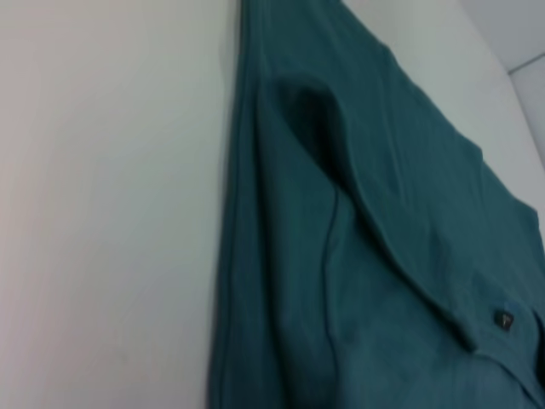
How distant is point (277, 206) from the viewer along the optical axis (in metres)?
0.244

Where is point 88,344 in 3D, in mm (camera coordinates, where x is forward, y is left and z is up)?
(151, 51, -40)

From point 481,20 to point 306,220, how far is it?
0.894m

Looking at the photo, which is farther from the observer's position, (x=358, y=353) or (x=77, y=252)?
(x=358, y=353)

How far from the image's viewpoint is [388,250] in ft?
0.993

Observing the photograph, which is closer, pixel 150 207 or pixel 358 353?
pixel 150 207

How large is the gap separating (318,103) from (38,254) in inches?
6.54

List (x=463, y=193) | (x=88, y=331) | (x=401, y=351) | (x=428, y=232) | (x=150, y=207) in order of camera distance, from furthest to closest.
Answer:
(x=463, y=193) → (x=428, y=232) → (x=401, y=351) → (x=150, y=207) → (x=88, y=331)

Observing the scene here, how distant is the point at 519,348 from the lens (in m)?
0.411

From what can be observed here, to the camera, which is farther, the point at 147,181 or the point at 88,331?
the point at 147,181

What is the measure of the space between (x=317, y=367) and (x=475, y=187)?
0.380m

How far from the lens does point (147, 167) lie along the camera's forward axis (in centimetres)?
19.7

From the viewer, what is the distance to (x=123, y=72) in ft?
0.684

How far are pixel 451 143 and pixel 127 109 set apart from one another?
16.18 inches

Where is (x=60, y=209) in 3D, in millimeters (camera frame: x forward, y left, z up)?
(162, 64, 0)

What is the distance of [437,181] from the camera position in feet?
1.481

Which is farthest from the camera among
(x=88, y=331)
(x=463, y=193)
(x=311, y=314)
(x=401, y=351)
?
(x=463, y=193)

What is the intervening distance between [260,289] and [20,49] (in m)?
0.123

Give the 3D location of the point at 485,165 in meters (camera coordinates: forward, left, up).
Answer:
(0.602, -0.252, 0.049)

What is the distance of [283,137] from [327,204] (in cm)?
4.4

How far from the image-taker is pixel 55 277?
0.152m

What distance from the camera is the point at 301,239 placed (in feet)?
0.820

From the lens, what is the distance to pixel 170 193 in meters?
0.201
